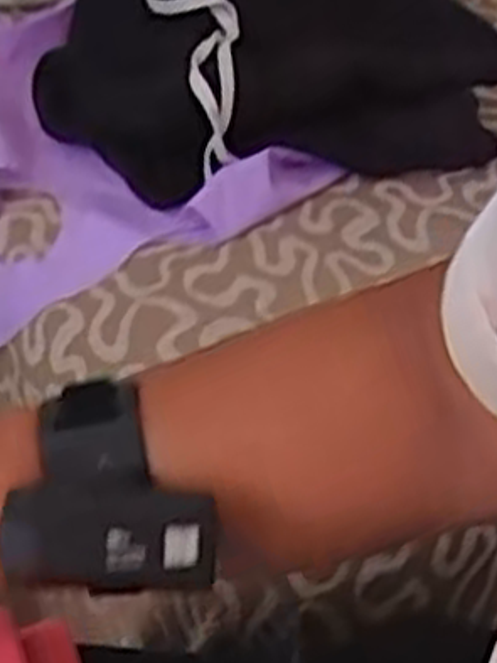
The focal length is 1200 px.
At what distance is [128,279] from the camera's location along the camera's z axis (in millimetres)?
701

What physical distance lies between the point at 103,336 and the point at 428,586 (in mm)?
226

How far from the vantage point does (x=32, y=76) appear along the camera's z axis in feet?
2.61

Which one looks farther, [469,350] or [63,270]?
[63,270]

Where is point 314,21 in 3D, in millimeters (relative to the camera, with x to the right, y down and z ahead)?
(41, -193, 772)

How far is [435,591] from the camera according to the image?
0.62 meters

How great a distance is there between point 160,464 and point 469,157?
0.44 metres

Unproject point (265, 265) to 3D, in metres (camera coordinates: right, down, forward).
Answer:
(0.010, -0.038, 0.706)

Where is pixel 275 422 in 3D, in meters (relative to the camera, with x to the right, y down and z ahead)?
(0.009, 0.032, 0.414)

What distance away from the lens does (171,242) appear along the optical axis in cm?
72.1

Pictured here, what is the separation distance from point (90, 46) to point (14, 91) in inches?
3.12

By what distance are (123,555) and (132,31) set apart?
0.46 meters

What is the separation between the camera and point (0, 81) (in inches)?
31.98

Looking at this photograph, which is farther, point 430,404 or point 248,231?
point 248,231

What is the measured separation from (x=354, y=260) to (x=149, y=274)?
12.0 cm

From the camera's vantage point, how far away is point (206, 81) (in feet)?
2.38

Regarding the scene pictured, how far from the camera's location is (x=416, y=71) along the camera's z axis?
0.78m

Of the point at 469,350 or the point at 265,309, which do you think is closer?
the point at 469,350

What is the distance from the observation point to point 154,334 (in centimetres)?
67.1

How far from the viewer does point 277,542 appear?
1.384ft

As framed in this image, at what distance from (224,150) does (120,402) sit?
1.059 feet

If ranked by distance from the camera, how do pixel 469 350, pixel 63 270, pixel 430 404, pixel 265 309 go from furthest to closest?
pixel 63 270, pixel 265 309, pixel 430 404, pixel 469 350

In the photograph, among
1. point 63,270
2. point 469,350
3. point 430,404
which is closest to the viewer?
point 469,350
